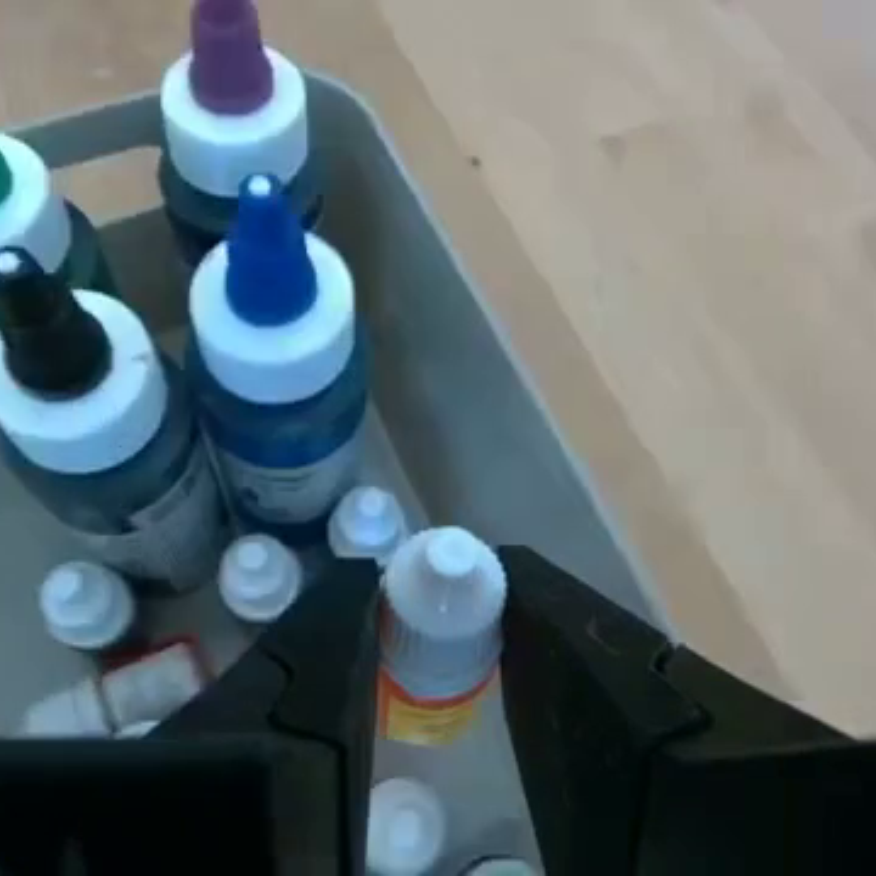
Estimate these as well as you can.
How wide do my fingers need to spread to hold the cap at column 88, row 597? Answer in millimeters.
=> 19
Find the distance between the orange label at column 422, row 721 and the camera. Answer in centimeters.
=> 10.7
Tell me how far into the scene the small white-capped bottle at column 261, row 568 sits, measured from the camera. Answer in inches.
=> 6.4
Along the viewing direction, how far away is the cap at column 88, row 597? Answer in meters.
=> 0.159
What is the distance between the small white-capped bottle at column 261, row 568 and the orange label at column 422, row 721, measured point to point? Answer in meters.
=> 0.063
